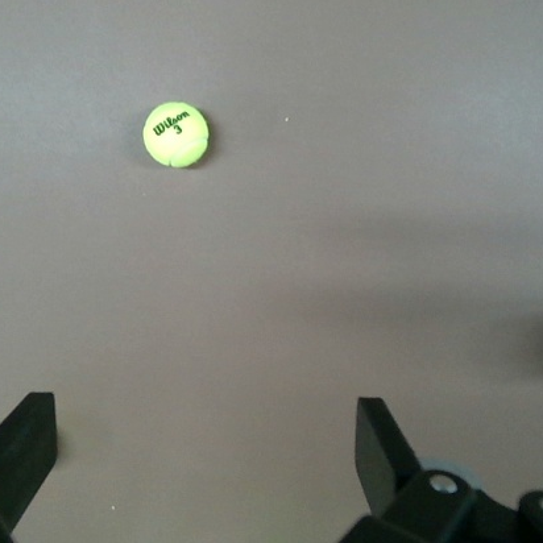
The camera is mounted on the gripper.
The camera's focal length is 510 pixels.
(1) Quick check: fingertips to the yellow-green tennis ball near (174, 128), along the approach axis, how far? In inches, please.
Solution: 14.4
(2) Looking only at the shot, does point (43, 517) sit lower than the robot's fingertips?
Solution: yes
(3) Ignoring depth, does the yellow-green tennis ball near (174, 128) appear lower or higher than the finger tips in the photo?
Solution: higher
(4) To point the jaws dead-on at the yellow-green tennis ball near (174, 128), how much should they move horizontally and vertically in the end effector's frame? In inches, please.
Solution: left 2.2, up 5.3
